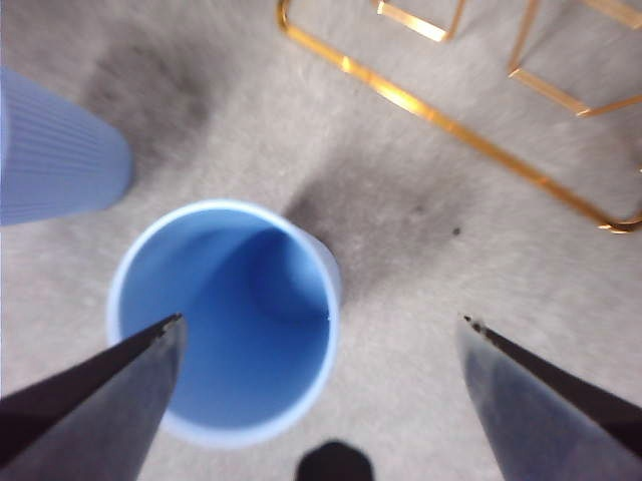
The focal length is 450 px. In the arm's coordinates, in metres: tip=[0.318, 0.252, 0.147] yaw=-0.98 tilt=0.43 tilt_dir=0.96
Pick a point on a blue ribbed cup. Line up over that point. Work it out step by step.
Blue ribbed cup: at (65, 159)
Spot straight below the gripper: (335, 319)
Error right in the image ≈ -0.137 m
Error up in the image ≈ 0.064 m
Image right, in the arm's axes = (cos(yaw), sin(yaw)) = (cos(-0.98), sin(-0.98)) = (0.557, -0.830)
Image up, in the arm's axes = (-sin(yaw), cos(yaw)) = (0.830, 0.557)
Move = error right × image right + error up × image up = -0.137 × (0.557, -0.830) + 0.064 × (0.830, 0.557) = (-0.023, 0.149) m
Target = tip + move = (0.318, 0.252) + (-0.023, 0.149) = (0.295, 0.401) m
Length of the move = √((-0.023)² + 0.149²) = 0.151 m
Lined up already (within 0.02 m)? 0.151 ≥ 0.02, so no
